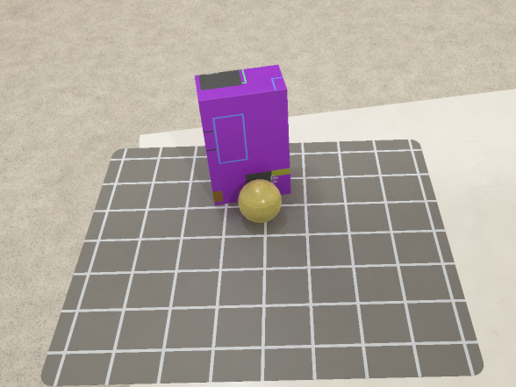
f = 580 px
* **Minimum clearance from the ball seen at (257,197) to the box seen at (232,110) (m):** 0.005
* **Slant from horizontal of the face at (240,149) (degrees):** 90
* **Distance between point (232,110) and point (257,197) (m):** 0.116
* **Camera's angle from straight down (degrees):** 46
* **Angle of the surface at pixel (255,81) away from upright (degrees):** 90
